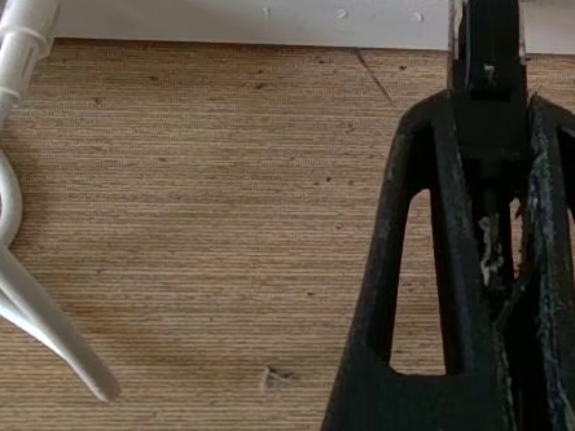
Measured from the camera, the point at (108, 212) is 14.9 cm away.
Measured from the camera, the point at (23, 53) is 13.6 cm away.
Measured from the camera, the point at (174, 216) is 14.7 cm away.
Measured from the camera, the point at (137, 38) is 16.4 cm away.
